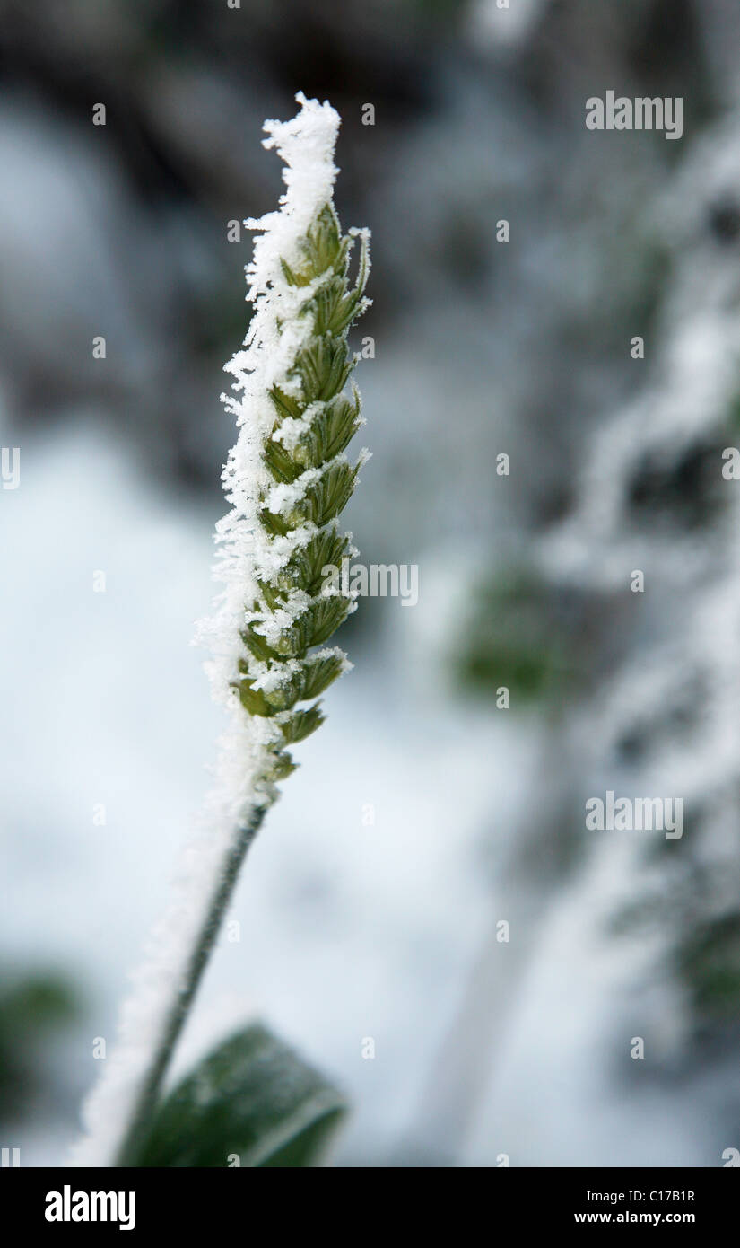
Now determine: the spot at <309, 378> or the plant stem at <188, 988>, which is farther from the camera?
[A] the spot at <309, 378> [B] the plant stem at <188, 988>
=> [B]
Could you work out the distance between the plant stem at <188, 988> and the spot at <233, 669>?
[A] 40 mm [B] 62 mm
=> [A]
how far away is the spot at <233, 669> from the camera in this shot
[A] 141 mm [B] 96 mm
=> [A]
